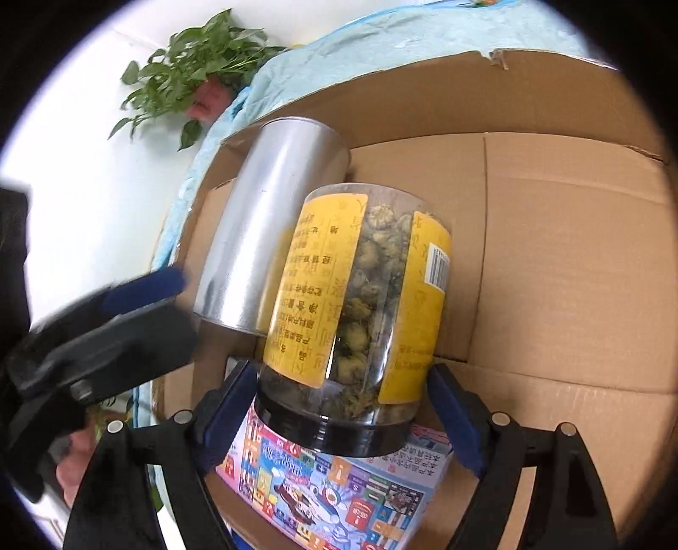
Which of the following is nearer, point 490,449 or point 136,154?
point 490,449

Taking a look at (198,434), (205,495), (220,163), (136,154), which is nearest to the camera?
(205,495)

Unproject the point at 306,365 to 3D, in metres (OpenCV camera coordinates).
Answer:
(-0.012, 0.027, 0.090)

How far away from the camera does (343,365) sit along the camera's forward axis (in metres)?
0.088

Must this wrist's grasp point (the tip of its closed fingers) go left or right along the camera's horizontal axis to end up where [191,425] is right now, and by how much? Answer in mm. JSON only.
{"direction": "left", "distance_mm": 49}

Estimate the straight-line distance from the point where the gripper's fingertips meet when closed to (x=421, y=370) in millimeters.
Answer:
43

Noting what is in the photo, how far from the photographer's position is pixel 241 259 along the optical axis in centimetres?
12.9

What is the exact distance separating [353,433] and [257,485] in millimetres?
151

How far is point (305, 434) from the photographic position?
3.35 inches

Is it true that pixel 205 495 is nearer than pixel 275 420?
Yes

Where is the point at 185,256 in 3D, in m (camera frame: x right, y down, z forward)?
(-0.157, -0.034, 0.230)

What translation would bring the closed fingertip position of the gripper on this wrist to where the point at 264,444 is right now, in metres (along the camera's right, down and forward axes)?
(-0.059, 0.080, 0.037)

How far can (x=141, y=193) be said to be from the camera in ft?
1.909

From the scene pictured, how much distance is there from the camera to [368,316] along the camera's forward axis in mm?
91

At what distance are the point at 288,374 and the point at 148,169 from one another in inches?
33.35

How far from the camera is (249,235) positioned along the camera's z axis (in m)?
0.130

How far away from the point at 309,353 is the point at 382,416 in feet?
0.117

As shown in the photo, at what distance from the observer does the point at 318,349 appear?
0.296 ft

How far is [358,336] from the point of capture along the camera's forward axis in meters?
0.090

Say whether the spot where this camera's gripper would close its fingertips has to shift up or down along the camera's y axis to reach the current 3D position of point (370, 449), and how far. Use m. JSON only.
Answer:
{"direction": "down", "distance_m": 0.024}

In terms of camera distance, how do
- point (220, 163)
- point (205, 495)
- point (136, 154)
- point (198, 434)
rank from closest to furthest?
point (205, 495)
point (198, 434)
point (220, 163)
point (136, 154)

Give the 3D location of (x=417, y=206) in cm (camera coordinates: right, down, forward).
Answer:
(3.1, -3.4, 10.1)

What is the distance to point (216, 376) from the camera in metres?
0.192

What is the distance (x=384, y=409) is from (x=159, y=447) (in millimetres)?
78

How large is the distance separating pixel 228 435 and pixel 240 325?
0.060 metres
